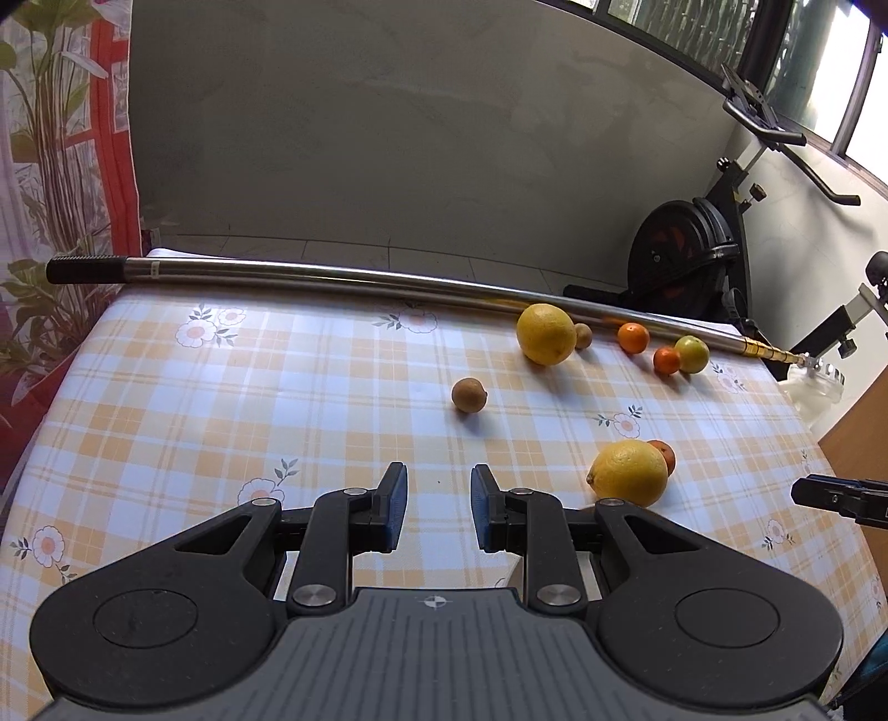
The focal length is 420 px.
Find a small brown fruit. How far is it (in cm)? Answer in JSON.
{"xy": [470, 396], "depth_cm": 32.7}
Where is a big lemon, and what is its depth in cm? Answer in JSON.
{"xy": [547, 334], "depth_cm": 37.2}
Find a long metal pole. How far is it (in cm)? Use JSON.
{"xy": [146, 271], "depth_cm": 35.0}
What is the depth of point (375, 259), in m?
1.382
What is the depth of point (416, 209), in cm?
136.2
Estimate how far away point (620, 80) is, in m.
1.030
